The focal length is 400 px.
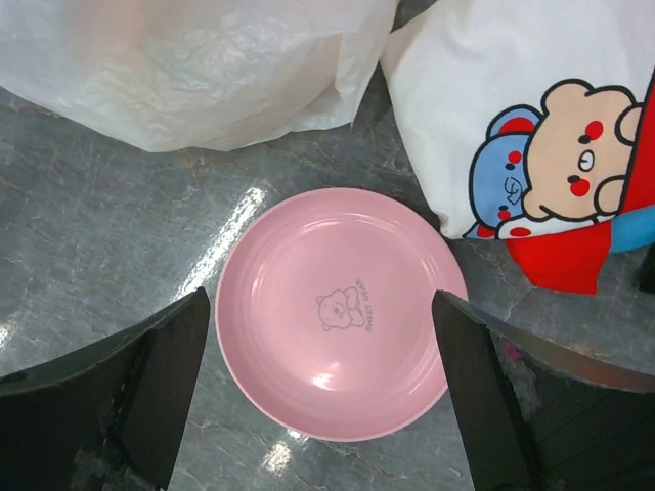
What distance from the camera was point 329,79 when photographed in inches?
10.82

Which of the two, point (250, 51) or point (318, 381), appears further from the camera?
point (318, 381)

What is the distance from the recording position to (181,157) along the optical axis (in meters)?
0.358

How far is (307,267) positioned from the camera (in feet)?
1.110

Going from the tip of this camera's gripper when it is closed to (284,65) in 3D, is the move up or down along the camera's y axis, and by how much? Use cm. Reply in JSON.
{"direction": "up", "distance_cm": 13.4}

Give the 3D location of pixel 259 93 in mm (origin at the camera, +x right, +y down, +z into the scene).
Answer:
(-44, -101, 263)

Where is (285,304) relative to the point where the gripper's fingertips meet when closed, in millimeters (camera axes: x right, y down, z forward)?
(-33, 29, 193)

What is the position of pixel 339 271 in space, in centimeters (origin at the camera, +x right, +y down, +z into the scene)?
(1.1, 2.1, 33.6)

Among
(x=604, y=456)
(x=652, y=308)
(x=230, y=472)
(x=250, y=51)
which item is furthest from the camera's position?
(x=230, y=472)

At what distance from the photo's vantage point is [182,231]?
1.178 ft

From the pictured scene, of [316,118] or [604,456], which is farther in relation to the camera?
[316,118]

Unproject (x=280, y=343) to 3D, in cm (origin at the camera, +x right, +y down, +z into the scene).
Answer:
(-3.8, 8.3, 34.3)

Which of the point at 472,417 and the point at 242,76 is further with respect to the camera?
the point at 242,76

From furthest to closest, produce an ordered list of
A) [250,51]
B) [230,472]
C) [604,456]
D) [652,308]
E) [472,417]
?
[230,472] > [652,308] > [250,51] > [472,417] > [604,456]

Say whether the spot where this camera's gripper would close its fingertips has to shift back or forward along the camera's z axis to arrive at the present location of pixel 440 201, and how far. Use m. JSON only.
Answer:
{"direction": "forward", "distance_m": 0.141}

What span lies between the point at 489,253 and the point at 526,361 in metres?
0.261

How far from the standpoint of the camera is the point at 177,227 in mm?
359

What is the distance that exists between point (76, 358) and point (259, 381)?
26.2cm

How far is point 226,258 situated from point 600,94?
30.4 centimetres

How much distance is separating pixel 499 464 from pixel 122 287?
0.355 meters

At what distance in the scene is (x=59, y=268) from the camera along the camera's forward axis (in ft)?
1.227

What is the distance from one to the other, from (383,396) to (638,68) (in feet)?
0.962

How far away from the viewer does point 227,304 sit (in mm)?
331

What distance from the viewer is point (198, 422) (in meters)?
0.360

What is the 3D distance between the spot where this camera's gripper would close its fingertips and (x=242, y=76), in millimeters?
172

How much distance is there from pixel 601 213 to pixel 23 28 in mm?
438

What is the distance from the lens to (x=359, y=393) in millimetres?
335
